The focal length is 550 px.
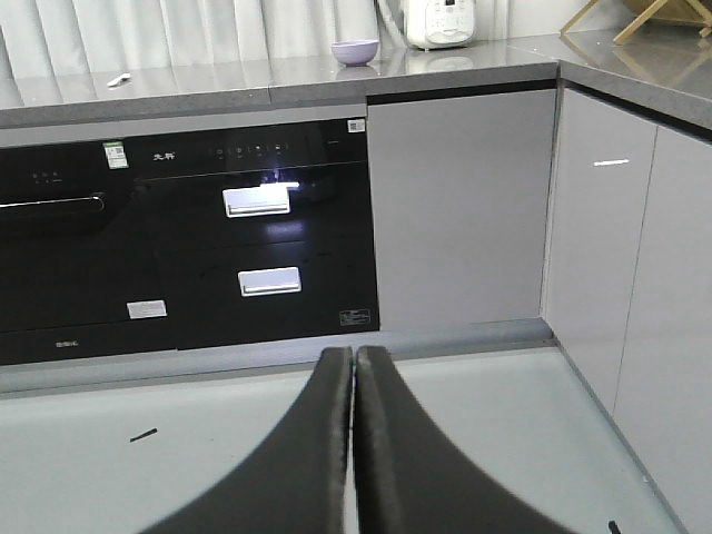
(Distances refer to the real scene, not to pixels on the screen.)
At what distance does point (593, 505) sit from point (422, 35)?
1325 mm

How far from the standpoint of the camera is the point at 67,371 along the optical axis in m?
1.647

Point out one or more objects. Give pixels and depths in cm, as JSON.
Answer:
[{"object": "rice cooker", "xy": [442, 21], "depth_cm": 165.9}]

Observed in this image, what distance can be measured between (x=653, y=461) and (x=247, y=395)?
101.1 cm

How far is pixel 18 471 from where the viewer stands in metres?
1.385

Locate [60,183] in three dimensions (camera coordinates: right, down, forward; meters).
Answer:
(-0.726, -0.168, 1.391)

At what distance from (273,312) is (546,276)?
77.0cm

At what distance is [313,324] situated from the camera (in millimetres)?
1615

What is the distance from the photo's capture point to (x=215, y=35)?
1.848 metres

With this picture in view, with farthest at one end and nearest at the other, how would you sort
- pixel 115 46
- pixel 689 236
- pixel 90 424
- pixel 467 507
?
pixel 115 46 → pixel 90 424 → pixel 689 236 → pixel 467 507

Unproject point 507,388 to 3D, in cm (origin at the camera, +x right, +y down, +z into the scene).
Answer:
(41.3, 37.4, 152.1)

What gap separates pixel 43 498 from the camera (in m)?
1.295

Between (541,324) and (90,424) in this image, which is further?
(541,324)

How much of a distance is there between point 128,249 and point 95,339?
31.4 cm

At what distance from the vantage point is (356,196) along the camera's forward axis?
144.6 centimetres

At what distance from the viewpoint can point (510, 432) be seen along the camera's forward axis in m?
1.376

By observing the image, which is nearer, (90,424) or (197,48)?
(90,424)

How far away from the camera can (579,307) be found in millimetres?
1353
